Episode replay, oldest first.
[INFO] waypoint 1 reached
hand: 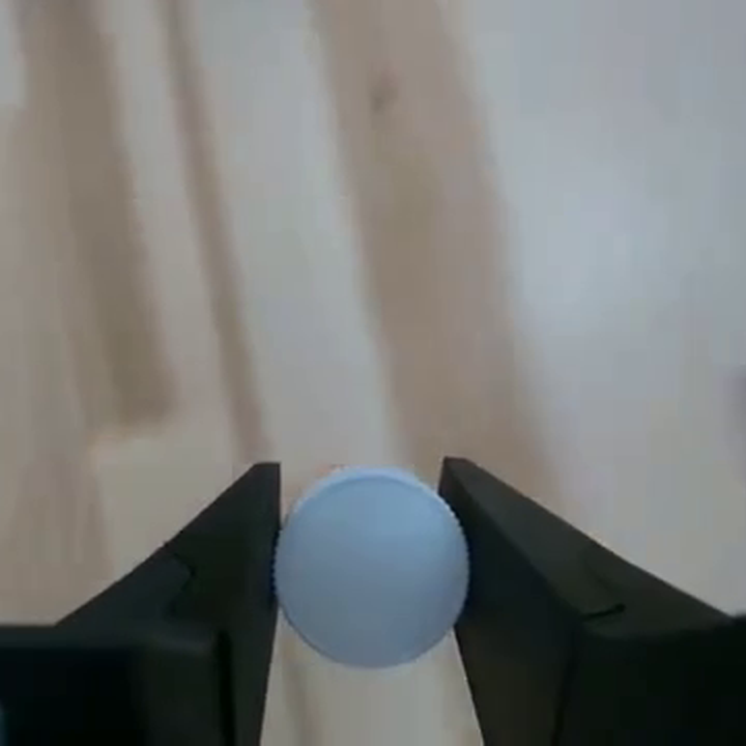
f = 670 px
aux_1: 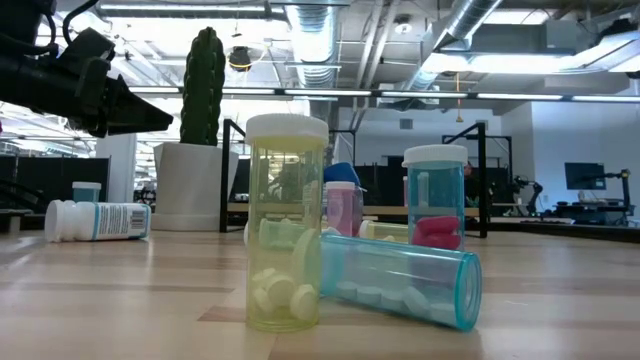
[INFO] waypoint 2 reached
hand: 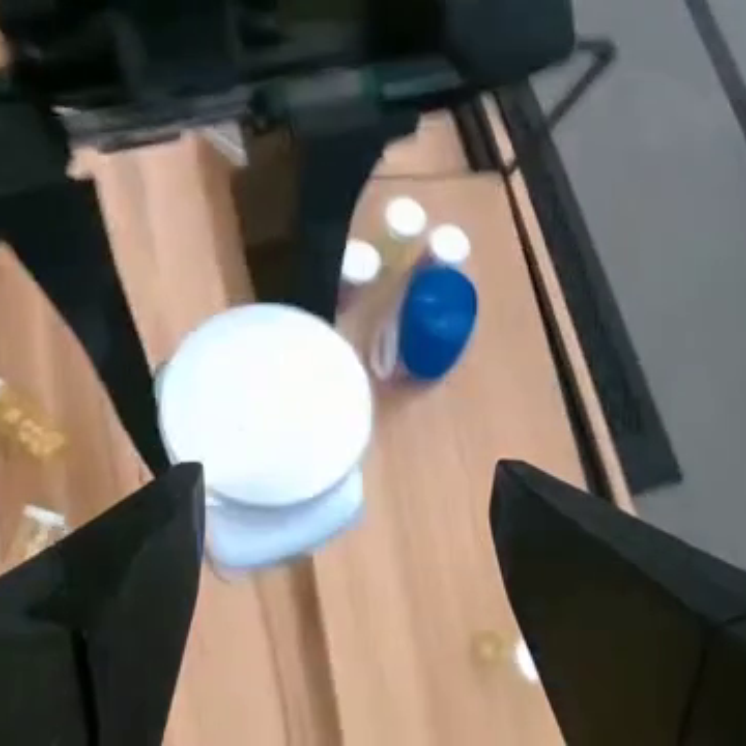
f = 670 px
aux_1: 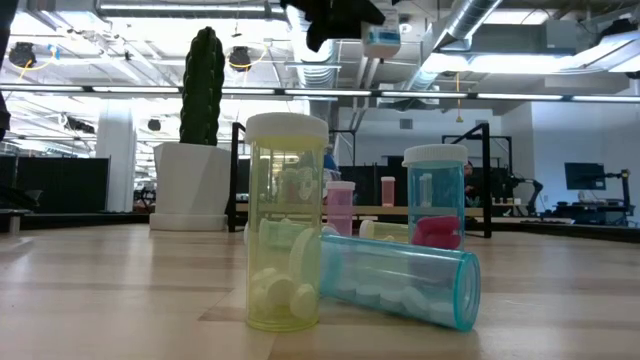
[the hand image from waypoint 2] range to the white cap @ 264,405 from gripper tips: 0.024 m
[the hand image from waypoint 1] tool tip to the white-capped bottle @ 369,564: 0.023 m
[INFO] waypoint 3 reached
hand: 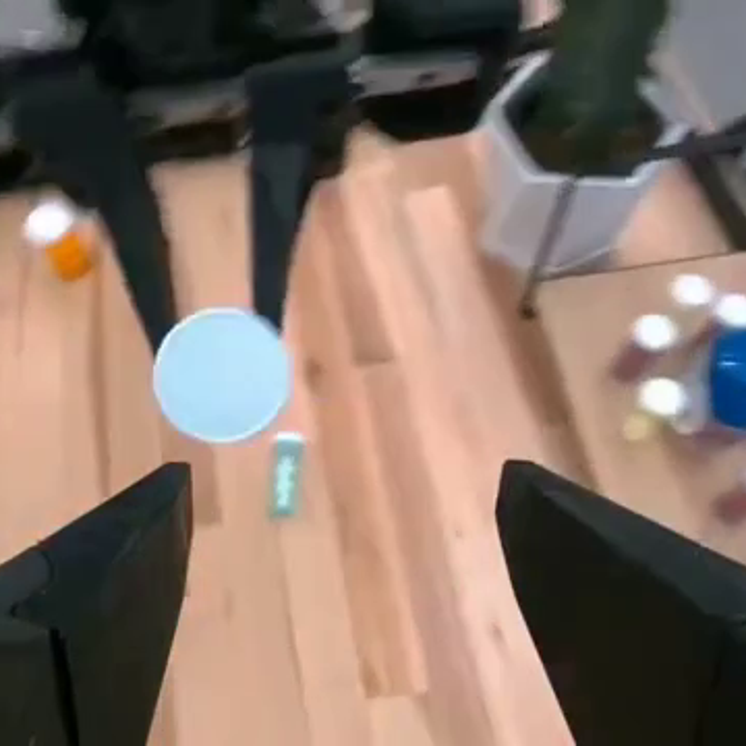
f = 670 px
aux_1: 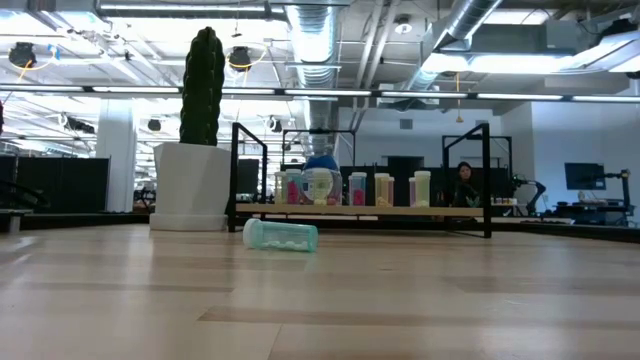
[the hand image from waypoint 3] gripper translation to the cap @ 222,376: 0.023 m left / 0.009 m up / 0.027 m forward
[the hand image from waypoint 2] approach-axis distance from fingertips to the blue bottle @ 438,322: 0.261 m
